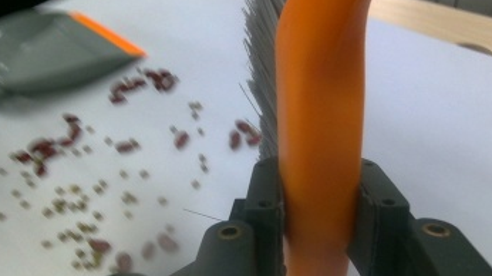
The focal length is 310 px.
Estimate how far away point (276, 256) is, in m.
0.077
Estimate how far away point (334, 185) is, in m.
0.082
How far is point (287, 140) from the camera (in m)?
0.081
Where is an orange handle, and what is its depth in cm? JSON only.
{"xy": [320, 41], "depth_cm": 6.8}
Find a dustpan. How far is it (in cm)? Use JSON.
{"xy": [51, 50], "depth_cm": 37.8}
